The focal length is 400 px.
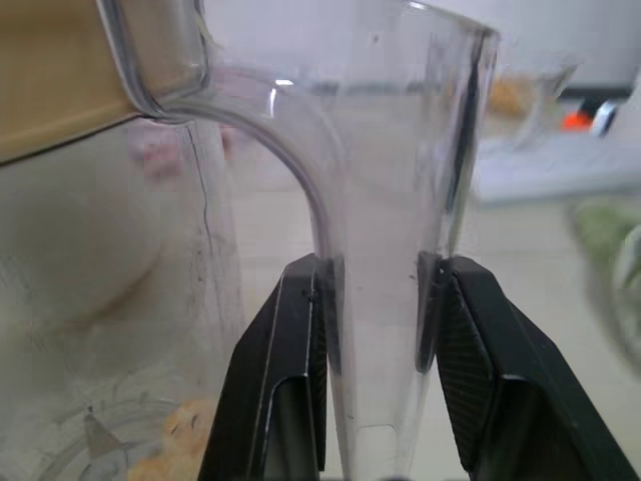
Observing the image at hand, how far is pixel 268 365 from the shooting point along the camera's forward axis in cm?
6.1

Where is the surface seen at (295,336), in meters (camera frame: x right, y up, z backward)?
(-0.003, -0.016, -0.065)

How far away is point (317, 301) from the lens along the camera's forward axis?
0.243 feet

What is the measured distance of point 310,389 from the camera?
0.06 metres

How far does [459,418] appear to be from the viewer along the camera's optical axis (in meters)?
0.07

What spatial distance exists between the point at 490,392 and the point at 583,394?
1.4 centimetres

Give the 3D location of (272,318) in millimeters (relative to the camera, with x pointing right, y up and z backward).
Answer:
(-8, -13, -69)

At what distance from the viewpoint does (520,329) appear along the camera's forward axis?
65 mm

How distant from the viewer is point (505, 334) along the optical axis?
6.4 cm

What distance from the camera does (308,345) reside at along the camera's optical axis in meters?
0.06

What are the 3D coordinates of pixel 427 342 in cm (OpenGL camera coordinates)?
(2.3, -2.2, -8.4)

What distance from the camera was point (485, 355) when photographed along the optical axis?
0.06m

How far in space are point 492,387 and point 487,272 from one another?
0.99 inches

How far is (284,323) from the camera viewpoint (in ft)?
0.22

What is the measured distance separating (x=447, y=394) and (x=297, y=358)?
0.112ft
